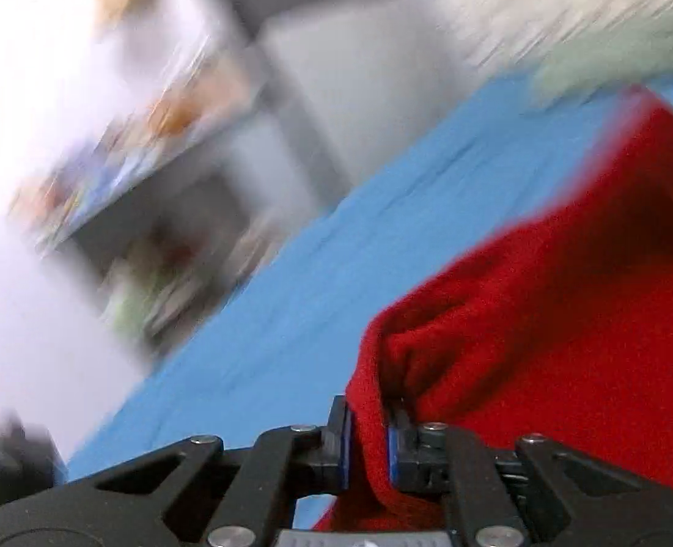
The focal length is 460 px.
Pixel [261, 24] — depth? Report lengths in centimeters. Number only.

125.4

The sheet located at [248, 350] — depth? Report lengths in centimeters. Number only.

65.8

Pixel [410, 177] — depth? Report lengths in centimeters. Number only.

99.0

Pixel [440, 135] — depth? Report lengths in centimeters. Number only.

120.3

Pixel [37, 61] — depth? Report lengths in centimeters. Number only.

104.7

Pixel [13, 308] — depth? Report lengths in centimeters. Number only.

108.9

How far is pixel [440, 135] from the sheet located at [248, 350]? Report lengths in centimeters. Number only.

84.4

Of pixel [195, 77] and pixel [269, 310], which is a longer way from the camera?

pixel [195, 77]

